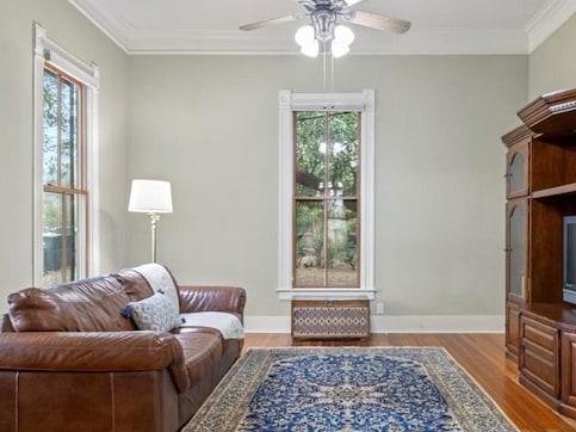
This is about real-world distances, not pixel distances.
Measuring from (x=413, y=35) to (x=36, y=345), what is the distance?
4968 millimetres

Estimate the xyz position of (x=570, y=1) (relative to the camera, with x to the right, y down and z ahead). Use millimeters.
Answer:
(2757, -2088, 4536)

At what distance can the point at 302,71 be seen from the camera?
19.0 feet

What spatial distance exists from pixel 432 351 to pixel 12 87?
428 centimetres

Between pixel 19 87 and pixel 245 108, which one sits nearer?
pixel 19 87

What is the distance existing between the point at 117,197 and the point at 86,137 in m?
0.86

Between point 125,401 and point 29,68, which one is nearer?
point 125,401

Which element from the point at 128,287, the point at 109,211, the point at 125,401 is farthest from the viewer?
the point at 109,211

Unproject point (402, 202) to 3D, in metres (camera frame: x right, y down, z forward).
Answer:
(1.38, -0.16, 5.67)

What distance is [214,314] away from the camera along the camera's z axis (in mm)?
4160

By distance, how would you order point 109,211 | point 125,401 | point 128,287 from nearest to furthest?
point 125,401
point 128,287
point 109,211

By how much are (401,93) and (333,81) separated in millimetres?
829

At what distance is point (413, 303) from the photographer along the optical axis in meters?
5.63

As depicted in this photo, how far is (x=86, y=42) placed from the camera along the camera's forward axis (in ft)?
16.5

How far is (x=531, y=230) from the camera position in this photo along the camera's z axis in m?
3.94

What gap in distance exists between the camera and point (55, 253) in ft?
15.0

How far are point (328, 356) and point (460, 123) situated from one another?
3.19m

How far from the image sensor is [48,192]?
4485mm

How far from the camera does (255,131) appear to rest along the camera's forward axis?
5.83 m

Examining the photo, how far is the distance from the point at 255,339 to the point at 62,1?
12.5 ft

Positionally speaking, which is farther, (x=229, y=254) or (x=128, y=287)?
(x=229, y=254)

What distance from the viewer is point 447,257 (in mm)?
5598

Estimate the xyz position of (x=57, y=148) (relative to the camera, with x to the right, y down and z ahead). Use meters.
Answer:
(-2.13, -0.62, 4.65)
